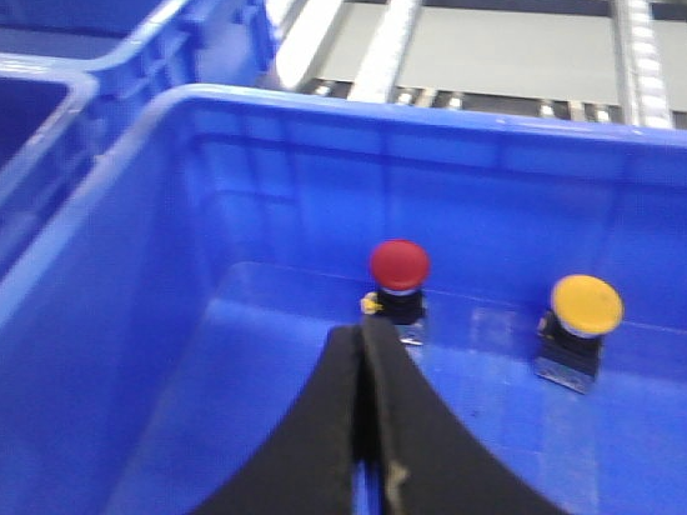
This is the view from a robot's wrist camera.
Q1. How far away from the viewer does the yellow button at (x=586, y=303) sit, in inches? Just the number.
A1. 13.6

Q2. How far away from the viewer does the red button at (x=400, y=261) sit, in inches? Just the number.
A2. 14.7

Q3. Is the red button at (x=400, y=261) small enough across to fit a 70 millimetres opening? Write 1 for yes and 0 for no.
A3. 1

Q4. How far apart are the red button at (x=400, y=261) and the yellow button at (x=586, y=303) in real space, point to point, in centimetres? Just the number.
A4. 10.8

